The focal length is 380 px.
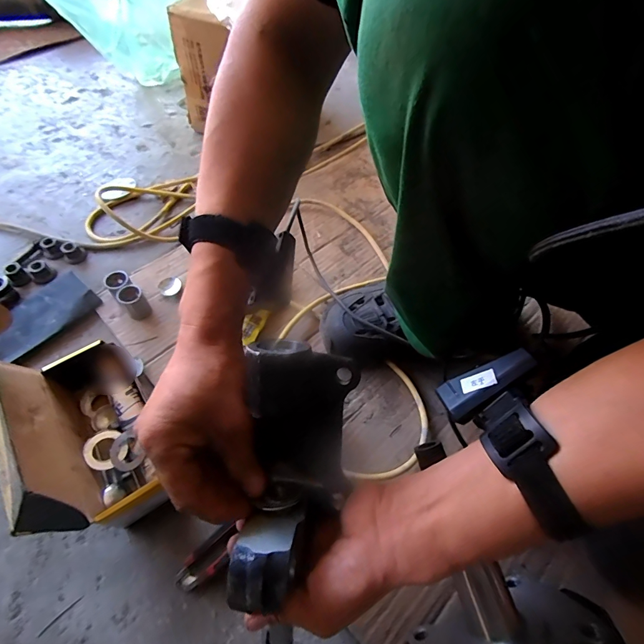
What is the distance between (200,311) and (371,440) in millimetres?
263

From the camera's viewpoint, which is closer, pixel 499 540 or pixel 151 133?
pixel 499 540

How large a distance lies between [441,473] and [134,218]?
59.6 centimetres

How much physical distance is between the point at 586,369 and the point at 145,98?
36.28 inches

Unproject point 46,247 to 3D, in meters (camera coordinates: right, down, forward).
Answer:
(-0.395, -0.107, 0.549)

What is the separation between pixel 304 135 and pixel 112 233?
42.2 cm

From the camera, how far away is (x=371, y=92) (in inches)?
7.04

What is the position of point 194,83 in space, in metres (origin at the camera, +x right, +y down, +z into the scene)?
(-0.219, -0.409, 0.658)

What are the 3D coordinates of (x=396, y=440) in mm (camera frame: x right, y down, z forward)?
(85, 135, 437)

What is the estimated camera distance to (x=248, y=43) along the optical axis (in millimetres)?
262

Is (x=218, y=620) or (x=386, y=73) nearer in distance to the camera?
(x=386, y=73)

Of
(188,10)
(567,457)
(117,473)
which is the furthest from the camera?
(188,10)

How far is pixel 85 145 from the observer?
70.9 cm

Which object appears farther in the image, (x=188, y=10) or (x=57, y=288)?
(x=188, y=10)

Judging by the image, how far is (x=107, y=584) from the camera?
35.9cm

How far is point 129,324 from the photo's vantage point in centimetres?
50.2

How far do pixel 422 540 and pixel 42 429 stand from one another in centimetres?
34.0

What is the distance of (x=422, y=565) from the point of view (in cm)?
24.1

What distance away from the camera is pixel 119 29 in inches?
28.05

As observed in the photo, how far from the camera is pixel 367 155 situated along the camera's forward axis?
73.0cm

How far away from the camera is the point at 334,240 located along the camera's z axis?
0.607 meters

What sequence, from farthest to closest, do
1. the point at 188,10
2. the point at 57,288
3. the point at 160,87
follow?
the point at 160,87
the point at 188,10
the point at 57,288

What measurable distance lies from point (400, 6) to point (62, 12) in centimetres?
79.4
